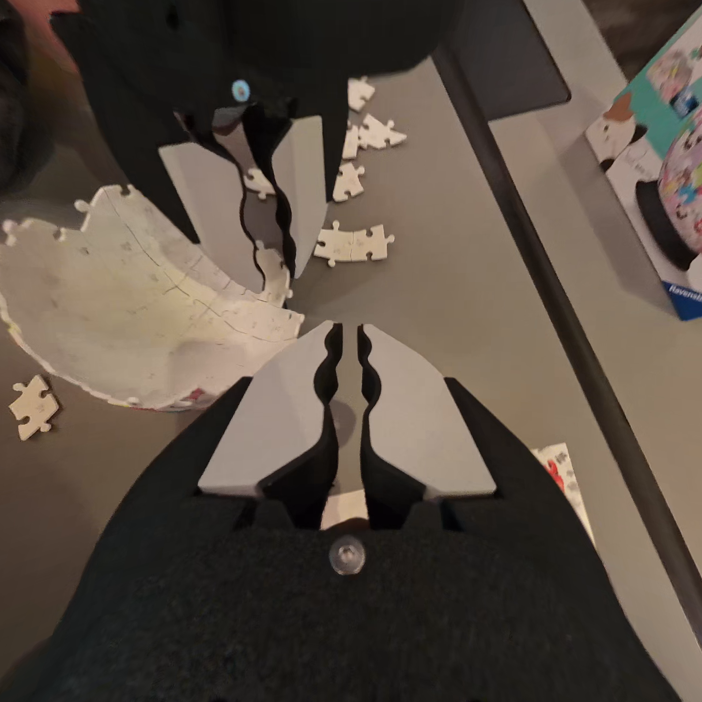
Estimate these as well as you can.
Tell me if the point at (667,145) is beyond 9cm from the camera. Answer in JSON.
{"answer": true}
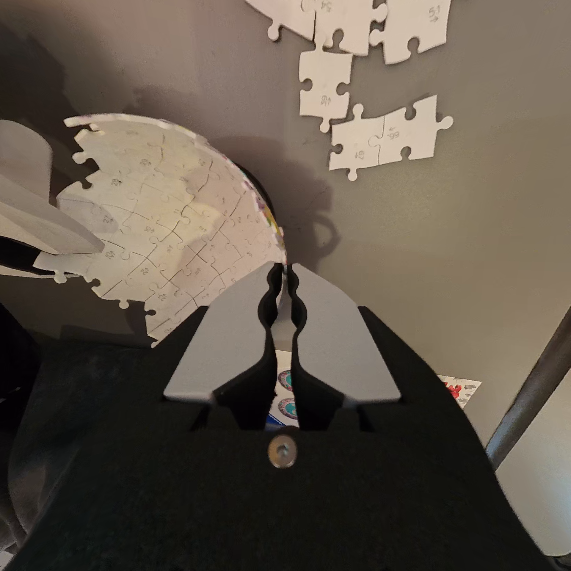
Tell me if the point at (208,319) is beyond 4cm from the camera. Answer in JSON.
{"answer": true}
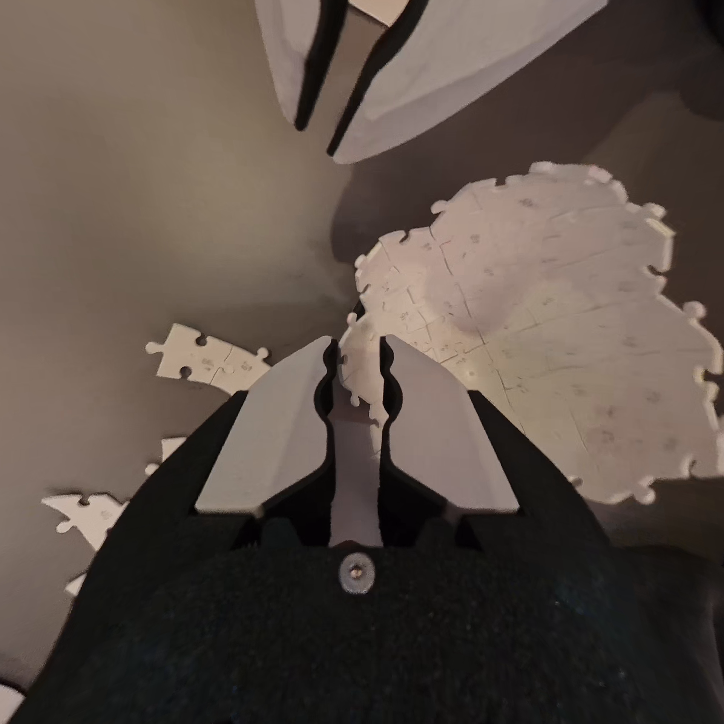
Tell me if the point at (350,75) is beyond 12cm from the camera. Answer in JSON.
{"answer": true}
